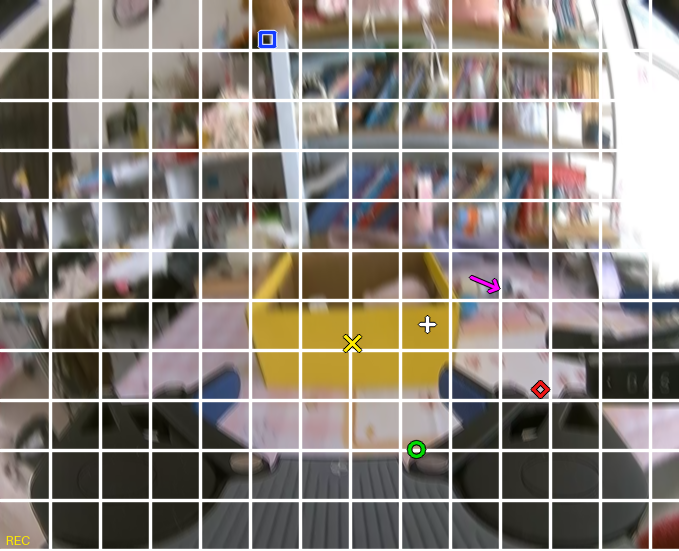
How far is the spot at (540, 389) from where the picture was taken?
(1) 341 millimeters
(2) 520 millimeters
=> 1
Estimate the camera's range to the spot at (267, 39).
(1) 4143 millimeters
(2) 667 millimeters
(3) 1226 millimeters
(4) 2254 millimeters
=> 2
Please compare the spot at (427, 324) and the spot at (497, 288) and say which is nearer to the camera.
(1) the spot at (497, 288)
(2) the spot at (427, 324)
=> 2
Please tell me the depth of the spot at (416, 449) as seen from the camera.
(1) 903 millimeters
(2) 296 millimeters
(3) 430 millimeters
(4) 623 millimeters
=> 2
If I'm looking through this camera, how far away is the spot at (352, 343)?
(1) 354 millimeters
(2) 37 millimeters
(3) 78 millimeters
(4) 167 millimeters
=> 1
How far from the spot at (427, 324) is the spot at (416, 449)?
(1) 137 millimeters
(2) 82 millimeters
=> 1
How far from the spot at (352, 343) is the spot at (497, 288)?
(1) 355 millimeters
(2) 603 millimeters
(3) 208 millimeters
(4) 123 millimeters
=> 1
